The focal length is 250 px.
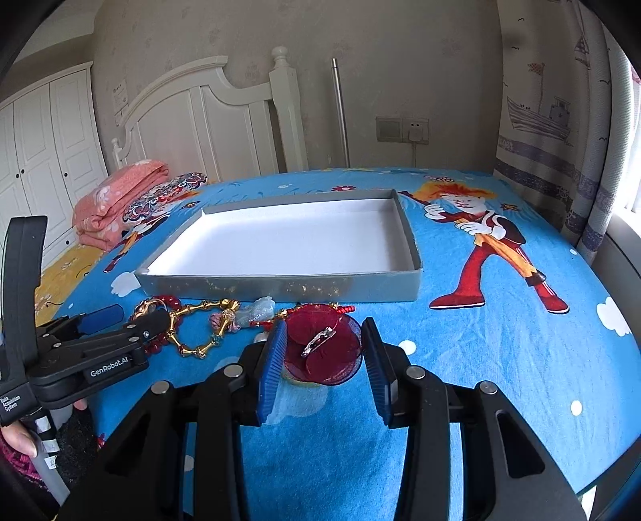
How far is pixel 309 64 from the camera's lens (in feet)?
2.09

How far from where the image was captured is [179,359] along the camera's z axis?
16.4 cm

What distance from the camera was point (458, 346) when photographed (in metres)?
0.15

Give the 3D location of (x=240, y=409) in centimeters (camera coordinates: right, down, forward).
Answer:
(-2.4, 4.2, 6.0)

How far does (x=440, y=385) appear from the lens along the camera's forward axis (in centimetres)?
6.3

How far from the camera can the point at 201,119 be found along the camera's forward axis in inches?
33.36

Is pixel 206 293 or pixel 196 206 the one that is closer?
pixel 206 293

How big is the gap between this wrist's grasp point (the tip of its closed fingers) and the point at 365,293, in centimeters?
6.7

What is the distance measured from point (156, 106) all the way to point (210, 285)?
1316 mm

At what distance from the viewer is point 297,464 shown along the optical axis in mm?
100

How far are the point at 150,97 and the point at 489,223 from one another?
1510mm

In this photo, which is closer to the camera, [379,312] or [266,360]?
[266,360]

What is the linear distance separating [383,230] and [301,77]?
2.454 feet

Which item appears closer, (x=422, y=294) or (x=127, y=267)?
(x=422, y=294)

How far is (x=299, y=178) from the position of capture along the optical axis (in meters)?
0.49

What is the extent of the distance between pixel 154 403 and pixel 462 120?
2.880 feet

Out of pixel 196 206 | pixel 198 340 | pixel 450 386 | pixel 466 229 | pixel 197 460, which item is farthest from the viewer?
pixel 196 206

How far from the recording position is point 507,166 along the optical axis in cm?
40.8

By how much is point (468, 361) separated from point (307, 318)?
4.39 inches

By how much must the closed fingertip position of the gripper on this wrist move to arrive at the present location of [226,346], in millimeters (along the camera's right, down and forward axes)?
(-75, 26, 44)

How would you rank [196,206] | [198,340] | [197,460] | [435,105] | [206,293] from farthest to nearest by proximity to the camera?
1. [435,105]
2. [196,206]
3. [206,293]
4. [198,340]
5. [197,460]

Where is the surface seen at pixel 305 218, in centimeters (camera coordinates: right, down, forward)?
(-2.2, -6.1, 32.0)

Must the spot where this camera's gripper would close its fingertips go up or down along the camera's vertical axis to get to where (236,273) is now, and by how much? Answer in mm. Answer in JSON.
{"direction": "up", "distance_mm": 27}

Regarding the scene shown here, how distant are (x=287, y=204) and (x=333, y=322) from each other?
0.801 ft

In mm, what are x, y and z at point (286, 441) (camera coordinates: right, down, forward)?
(-20, 99, 112)

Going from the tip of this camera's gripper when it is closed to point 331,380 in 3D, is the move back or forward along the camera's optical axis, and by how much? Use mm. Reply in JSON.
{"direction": "back", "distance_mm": 19}

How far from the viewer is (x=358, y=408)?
12.5cm
